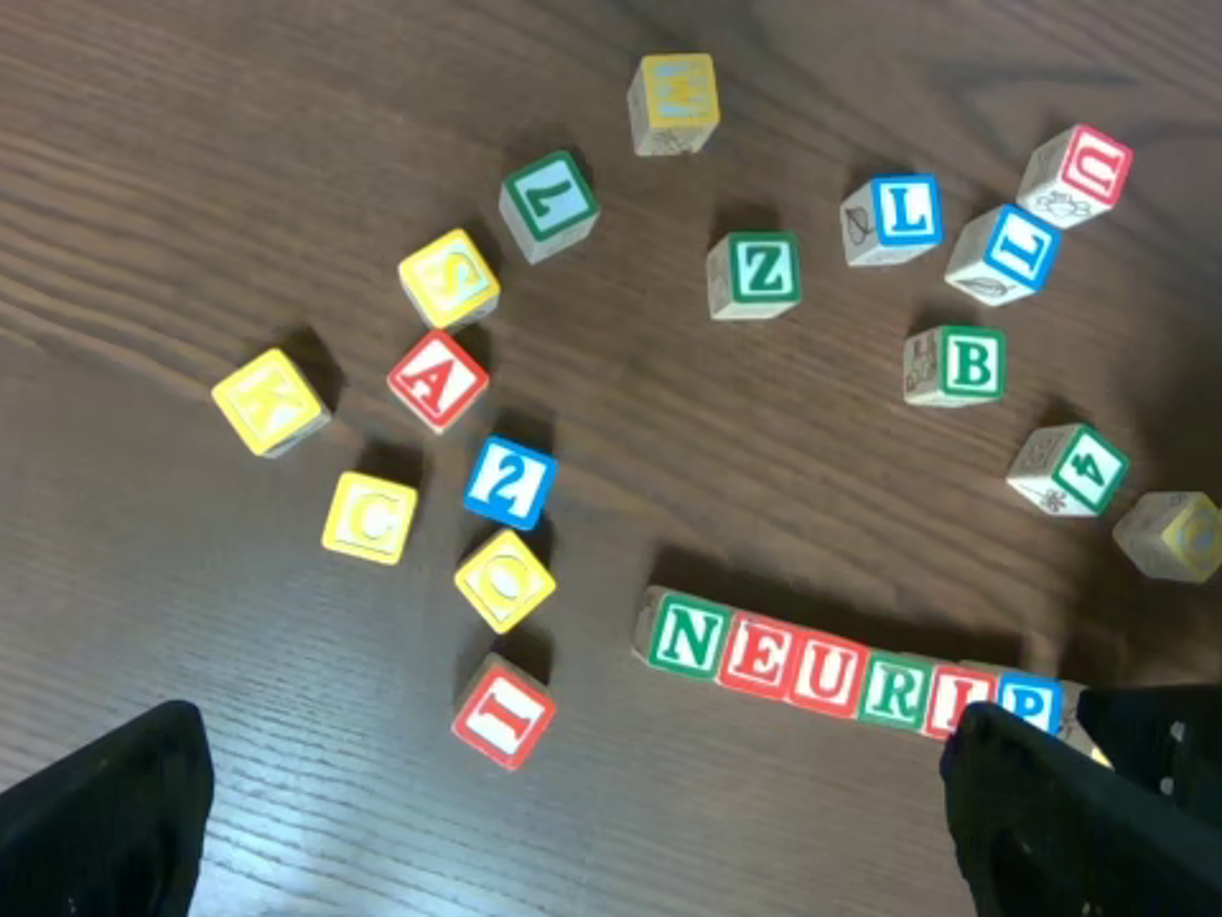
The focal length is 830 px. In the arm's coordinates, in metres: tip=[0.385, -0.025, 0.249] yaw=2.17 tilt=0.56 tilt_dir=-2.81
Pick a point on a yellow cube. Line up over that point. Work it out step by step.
Yellow cube: at (505, 584)
Where the gripper would land: (470, 591)
Error right in the image ≈ 0.014 m
Error up in the image ≈ 0.003 m
Image right, in the arm's axes = (cos(yaw), sin(yaw)) = (cos(2.17), sin(2.17)) = (-0.564, 0.826)
Image up, in the arm's axes = (-sin(yaw), cos(yaw)) = (-0.826, -0.564)
Move = error right × image right + error up × image up = 0.014 × (-0.564, 0.826) + 0.003 × (-0.826, -0.564) = (-0.010, 0.010) m
Target = tip + move = (0.385, -0.025) + (-0.010, 0.010) = (0.375, -0.015) m
Length of the move = √((-0.010)² + 0.010²) = 0.014 m
Already lined up (within 0.02 m)? 0.014 < 0.02, so yes
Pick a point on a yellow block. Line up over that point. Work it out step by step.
Yellow block: at (370, 518)
Where the gripper would land: (470, 591)
Error right in the image ≈ -0.038 m
Error up in the image ≈ 0.027 m
Image right, in the arm's axes = (cos(yaw), sin(yaw)) = (cos(2.17), sin(2.17)) = (-0.564, 0.826)
Image up, in the arm's axes = (-sin(yaw), cos(yaw)) = (-0.826, -0.564)
Move = error right × image right + error up × image up = -0.038 × (-0.564, 0.826) + 0.027 × (-0.826, -0.564) = (-0.001, -0.047) m
Target = tip + move = (0.385, -0.025) + (-0.001, -0.047) = (0.384, -0.072) m
Length of the move = √((-0.001)² + (-0.047)²) = 0.047 m
Already lined up (within 0.02 m)? 0.047 ≥ 0.02, so no
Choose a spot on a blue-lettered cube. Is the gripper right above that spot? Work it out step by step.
Blue-lettered cube: at (889, 212)
Where the gripper would land: (470, 591)
Error right in the image ≈ 0.173 m
Error up in the image ≈ 0.160 m
Image right, in the arm's axes = (cos(yaw), sin(yaw)) = (cos(2.17), sin(2.17)) = (-0.564, 0.826)
Image up, in the arm's axes = (-sin(yaw), cos(yaw)) = (-0.826, -0.564)
Move = error right × image right + error up × image up = 0.173 × (-0.564, 0.826) + 0.160 × (-0.826, -0.564) = (-0.230, 0.053) m
Target = tip + move = (0.385, -0.025) + (-0.230, 0.053) = (0.155, 0.028) m
Length of the move = √((-0.230)² + 0.053²) = 0.236 m
Lined up (within 0.02 m)? 0.236 ≥ 0.02, so no
